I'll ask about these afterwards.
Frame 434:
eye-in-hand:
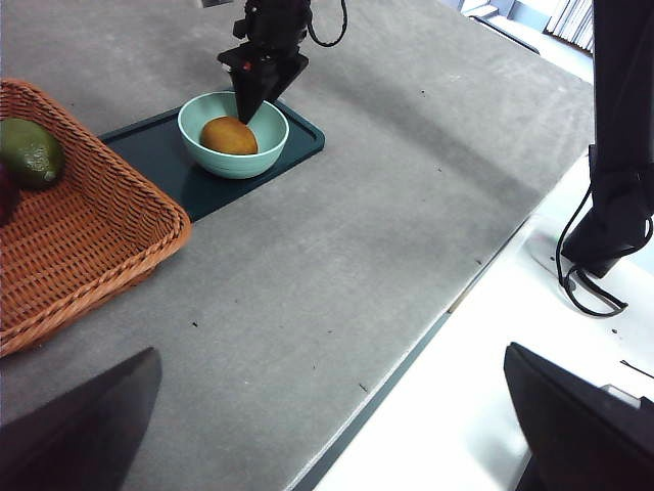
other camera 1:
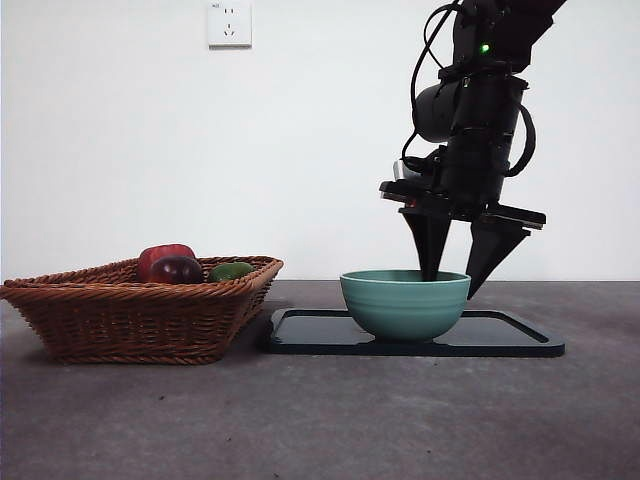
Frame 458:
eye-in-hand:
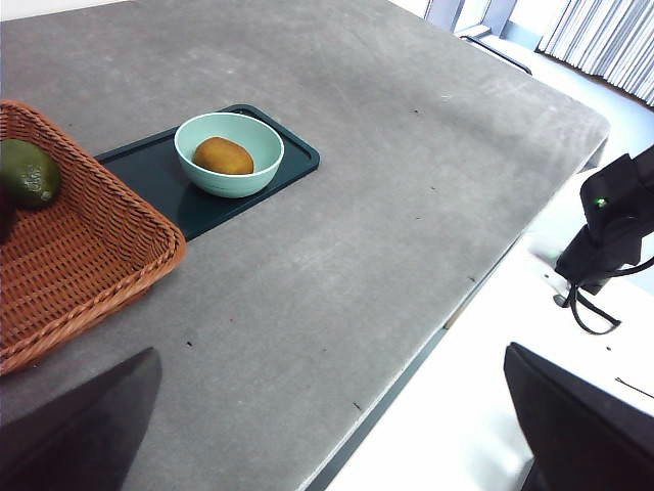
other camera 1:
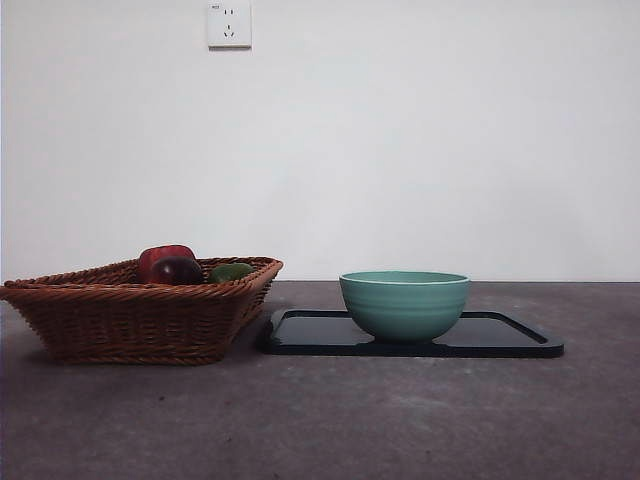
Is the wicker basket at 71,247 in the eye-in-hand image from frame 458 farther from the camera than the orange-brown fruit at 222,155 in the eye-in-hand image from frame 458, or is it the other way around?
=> the orange-brown fruit
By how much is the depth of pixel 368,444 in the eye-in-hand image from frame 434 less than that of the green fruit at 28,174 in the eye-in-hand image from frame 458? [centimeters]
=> 5.8 centimeters
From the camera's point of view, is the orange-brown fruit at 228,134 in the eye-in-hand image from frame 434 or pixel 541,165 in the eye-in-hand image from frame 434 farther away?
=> pixel 541,165 in the eye-in-hand image from frame 434
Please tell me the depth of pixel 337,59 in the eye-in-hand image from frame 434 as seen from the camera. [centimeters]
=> 78.0 centimeters
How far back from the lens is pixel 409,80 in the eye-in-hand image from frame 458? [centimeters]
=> 85.1 centimeters
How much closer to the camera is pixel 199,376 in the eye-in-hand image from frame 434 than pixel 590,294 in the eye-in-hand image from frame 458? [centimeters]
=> 17.6 centimeters
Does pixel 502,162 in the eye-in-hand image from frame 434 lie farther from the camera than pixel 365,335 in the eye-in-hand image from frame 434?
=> yes
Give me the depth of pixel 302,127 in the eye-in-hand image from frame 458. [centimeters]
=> 68.1 centimeters
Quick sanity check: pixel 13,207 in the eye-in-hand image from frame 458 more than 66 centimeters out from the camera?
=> no
